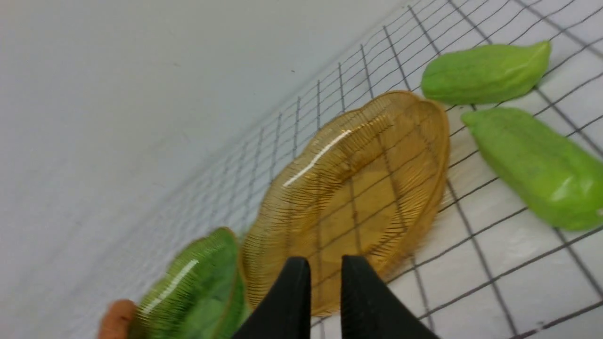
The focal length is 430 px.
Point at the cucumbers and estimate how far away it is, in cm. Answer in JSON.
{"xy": [485, 73], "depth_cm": 34.9}
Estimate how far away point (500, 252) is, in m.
0.27
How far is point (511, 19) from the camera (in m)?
0.45
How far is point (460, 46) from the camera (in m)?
0.48
